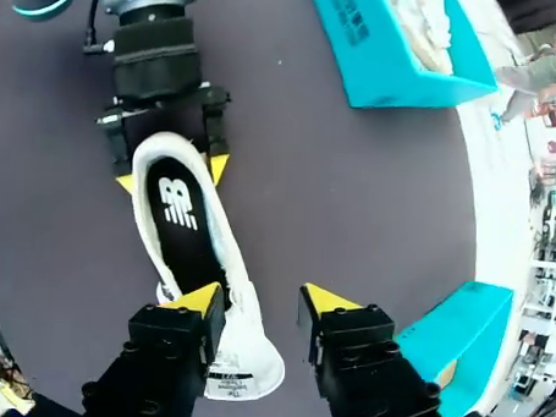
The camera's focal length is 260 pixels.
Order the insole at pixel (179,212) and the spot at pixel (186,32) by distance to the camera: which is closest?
The spot at pixel (186,32), I think.
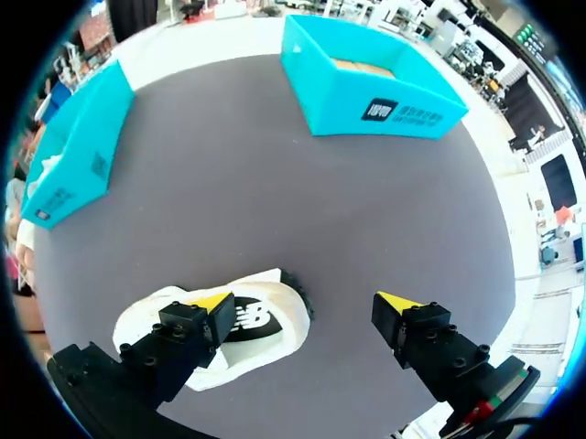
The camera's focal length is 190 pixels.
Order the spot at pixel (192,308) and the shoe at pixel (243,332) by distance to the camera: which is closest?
The spot at pixel (192,308), I think.
